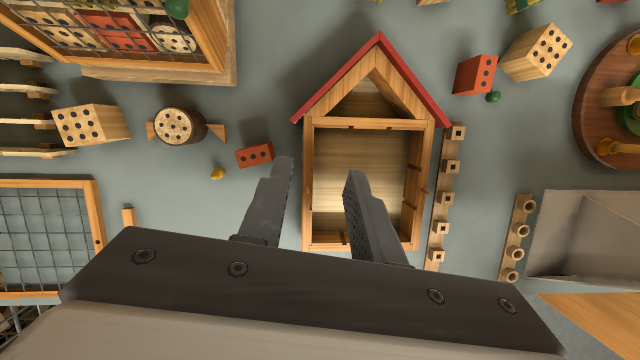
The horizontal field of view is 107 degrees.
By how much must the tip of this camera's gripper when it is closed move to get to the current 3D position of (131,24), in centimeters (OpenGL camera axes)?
(-19.6, 16.1, -9.9)

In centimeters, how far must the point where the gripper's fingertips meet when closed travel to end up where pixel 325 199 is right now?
28.3

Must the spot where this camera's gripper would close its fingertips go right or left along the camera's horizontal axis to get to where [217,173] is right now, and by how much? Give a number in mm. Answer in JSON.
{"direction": "left", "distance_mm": 163}

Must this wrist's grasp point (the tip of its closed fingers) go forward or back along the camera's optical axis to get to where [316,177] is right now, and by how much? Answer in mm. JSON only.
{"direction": "forward", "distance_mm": 270}

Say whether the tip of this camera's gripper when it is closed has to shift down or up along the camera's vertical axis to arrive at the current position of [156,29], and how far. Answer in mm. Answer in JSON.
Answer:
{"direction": "up", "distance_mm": 159}

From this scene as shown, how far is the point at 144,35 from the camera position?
27.3cm

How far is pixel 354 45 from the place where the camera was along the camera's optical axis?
387mm

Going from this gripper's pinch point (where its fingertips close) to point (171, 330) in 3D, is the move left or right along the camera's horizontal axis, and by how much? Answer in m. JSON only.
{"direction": "left", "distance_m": 0.025}

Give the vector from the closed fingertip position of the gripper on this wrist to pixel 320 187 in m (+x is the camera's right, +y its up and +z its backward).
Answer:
(0.002, -0.015, -0.275)

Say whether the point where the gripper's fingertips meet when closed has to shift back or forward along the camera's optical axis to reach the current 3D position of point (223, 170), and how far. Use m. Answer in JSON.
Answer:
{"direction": "forward", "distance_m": 0.253}

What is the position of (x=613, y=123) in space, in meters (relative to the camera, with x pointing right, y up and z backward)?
(0.523, 0.101, -0.430)

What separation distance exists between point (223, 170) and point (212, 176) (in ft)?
0.111

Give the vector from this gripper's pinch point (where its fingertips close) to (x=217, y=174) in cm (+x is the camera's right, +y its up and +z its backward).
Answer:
(-16.2, 0.7, -23.1)

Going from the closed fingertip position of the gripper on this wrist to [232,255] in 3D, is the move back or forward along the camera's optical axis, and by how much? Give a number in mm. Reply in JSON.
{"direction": "back", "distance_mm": 93}

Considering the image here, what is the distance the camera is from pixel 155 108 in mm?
386

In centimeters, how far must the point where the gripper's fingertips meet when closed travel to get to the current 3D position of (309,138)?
21.4

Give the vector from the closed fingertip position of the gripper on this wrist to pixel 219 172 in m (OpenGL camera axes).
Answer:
(-0.165, 0.010, -0.244)

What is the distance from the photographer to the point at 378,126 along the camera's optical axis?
361 millimetres

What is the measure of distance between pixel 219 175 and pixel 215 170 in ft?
0.049
